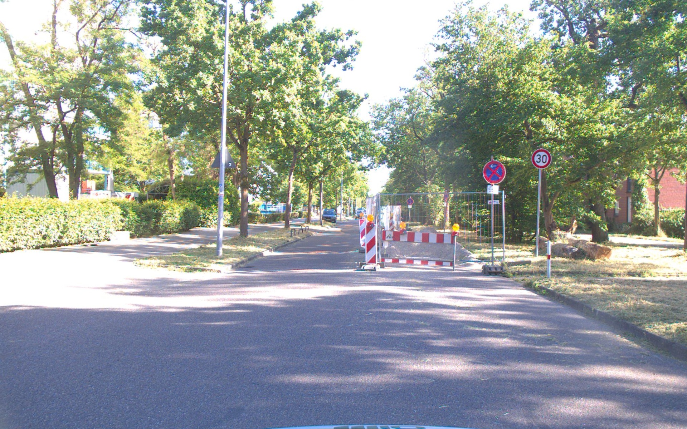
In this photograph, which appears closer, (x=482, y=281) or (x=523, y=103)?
(x=482, y=281)

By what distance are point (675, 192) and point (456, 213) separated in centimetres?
1663

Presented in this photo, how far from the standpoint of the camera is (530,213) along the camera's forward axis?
90.8 ft

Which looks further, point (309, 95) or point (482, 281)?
point (309, 95)

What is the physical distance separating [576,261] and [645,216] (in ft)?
87.9

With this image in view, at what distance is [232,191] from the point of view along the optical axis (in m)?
43.8

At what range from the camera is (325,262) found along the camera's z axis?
17964mm

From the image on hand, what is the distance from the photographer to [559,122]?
72.4 feet

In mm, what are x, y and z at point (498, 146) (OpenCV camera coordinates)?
(6982, -2880, 26958)

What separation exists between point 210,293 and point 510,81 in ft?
53.3

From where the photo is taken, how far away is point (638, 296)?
9.62 meters

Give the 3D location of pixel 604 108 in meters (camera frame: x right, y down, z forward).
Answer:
(9.96, -3.80, 22.50)

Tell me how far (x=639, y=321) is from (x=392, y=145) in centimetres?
4865

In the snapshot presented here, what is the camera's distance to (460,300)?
10276mm

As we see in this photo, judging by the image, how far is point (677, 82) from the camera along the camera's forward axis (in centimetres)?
1711

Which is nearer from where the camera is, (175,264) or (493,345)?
(493,345)

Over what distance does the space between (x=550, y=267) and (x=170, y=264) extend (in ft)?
33.1

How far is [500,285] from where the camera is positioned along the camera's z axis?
41.4 feet

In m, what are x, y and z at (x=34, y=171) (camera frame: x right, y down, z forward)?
(-14.82, -1.79, 27.23)

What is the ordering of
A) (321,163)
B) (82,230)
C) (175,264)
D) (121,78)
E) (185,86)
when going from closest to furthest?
(175,264) → (82,230) → (185,86) → (121,78) → (321,163)

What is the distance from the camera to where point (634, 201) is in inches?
1719

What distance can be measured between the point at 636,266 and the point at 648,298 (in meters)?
6.32

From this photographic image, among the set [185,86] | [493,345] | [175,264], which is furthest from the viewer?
[185,86]
